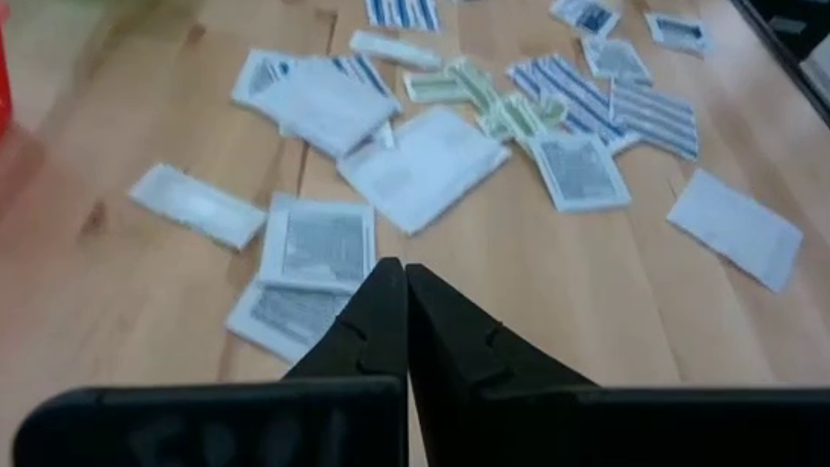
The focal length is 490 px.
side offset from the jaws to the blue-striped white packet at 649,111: Right by 7.0 inches
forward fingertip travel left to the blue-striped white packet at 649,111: 9.0 inches
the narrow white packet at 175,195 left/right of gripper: Left
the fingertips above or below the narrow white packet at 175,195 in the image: Below
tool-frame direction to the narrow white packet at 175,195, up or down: Down
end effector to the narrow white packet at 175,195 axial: 4.5 inches
